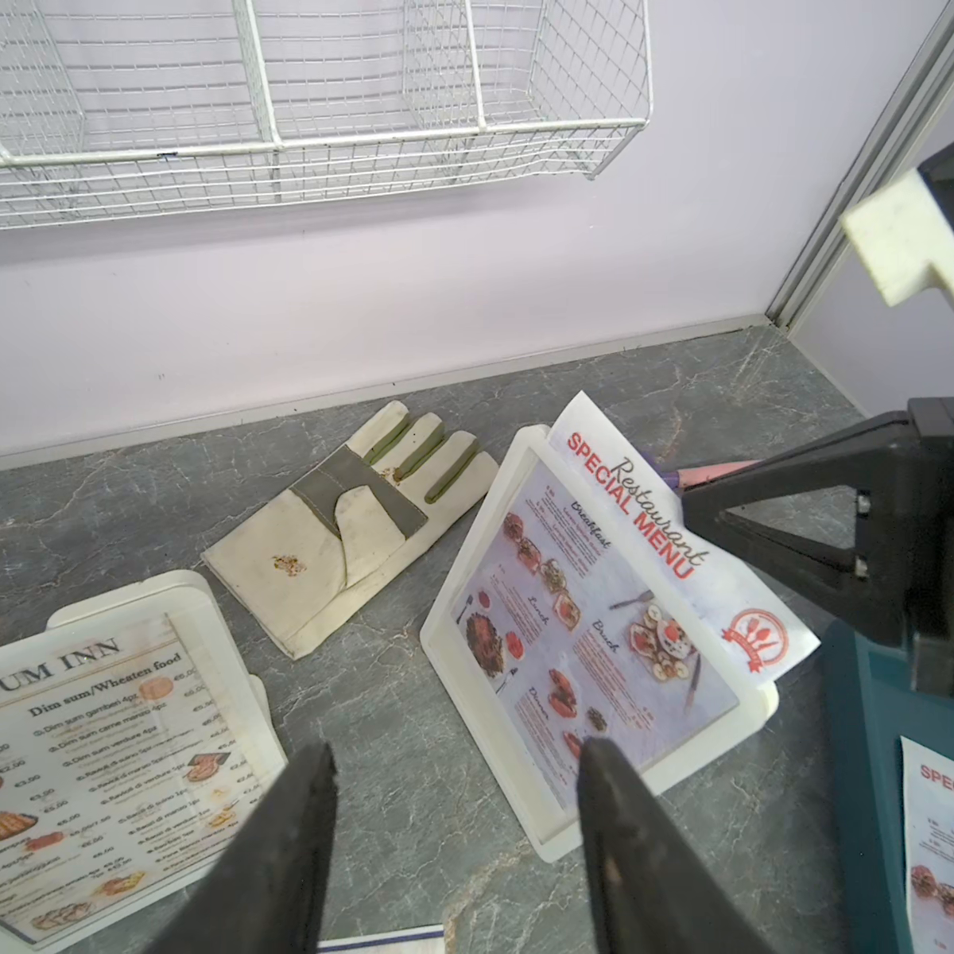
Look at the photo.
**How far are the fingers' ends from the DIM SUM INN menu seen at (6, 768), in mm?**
I'd put it at 246 mm.

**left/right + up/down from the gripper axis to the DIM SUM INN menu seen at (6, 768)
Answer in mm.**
Move the gripper 191 mm left and 125 mm down.

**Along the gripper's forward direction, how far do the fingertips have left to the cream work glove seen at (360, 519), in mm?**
358 mm.

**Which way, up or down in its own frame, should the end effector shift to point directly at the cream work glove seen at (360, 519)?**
In the end effector's frame, the vertical direction toward the cream work glove seen at (360, 519) is down.

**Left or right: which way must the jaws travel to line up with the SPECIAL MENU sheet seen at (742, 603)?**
Easy: right.

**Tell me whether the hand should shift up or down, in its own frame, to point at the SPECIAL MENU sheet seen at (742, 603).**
It's down in the gripper's frame.

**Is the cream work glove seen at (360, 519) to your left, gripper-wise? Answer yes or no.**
Yes

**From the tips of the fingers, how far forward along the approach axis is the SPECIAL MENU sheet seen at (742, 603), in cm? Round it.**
Something like 10 cm.

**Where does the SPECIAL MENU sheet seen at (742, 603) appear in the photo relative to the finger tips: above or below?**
In the photo, the SPECIAL MENU sheet seen at (742, 603) is above the finger tips.

